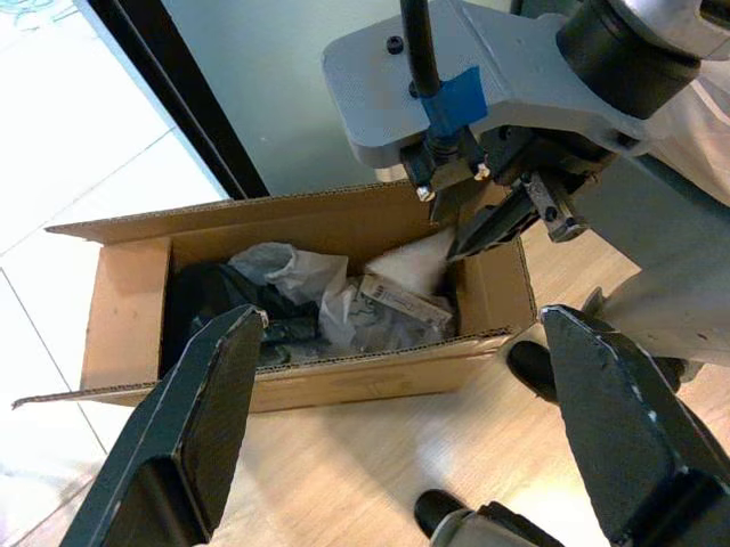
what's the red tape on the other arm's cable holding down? the tape is blue, not red
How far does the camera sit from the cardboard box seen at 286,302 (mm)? 596 millimetres
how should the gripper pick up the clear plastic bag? pinch a loose fold gently and lift slowly
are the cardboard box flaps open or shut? open
